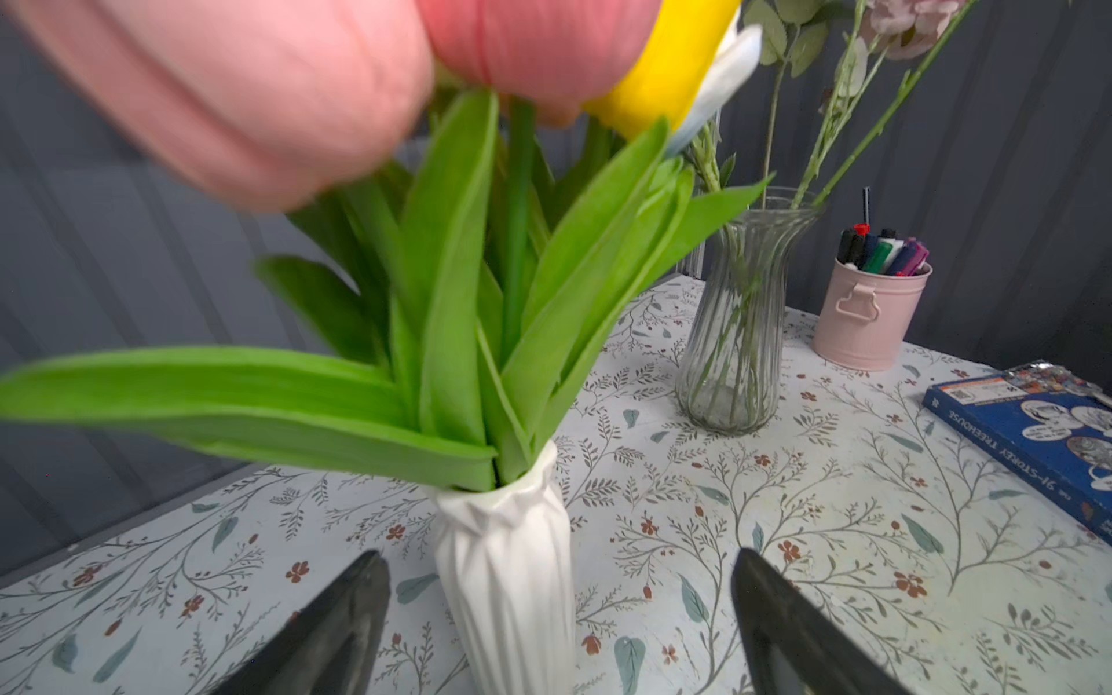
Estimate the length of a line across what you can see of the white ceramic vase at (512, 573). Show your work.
Real span ≈ 5.3 cm
Endpoints: (442, 582), (570, 566)
Span in the image = √((570 - 442)² + (582 - 566)²) = 129 px
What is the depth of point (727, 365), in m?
0.363
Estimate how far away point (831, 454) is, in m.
0.375
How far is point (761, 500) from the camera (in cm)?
33.6
